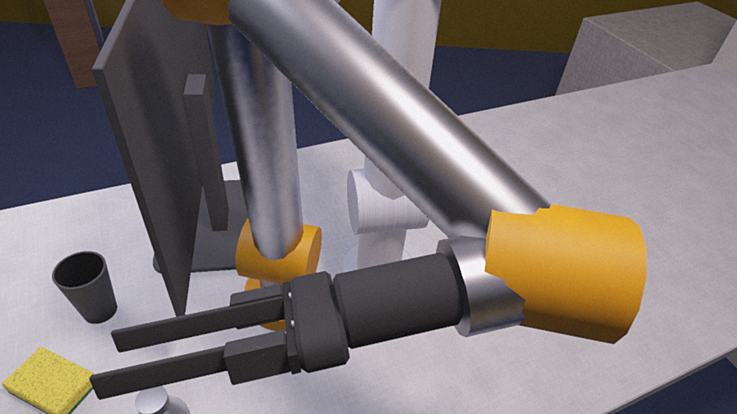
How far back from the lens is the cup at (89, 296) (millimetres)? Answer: 682 mm
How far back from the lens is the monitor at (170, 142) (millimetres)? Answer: 598 mm
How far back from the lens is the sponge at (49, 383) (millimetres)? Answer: 641 mm
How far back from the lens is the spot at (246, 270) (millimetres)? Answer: 677 mm
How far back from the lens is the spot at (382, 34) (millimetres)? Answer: 531 mm
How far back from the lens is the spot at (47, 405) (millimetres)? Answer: 621 mm
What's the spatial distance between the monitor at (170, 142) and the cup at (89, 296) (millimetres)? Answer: 259 mm
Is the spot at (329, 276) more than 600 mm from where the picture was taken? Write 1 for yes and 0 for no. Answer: 0
